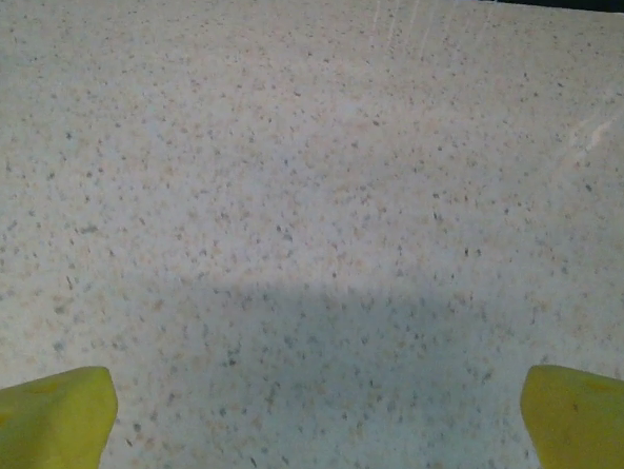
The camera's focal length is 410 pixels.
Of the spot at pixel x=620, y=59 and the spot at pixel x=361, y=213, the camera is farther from the spot at pixel x=620, y=59.
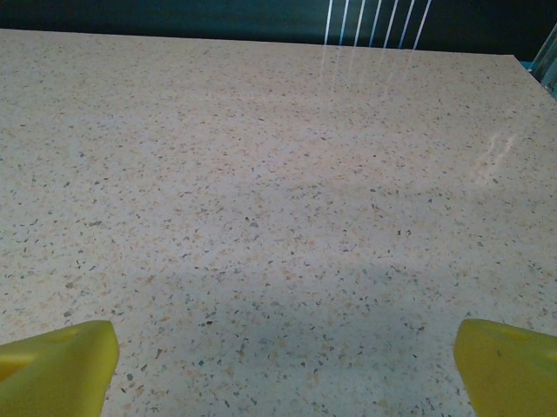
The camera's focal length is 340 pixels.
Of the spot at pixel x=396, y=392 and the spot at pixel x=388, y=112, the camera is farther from the spot at pixel x=388, y=112.
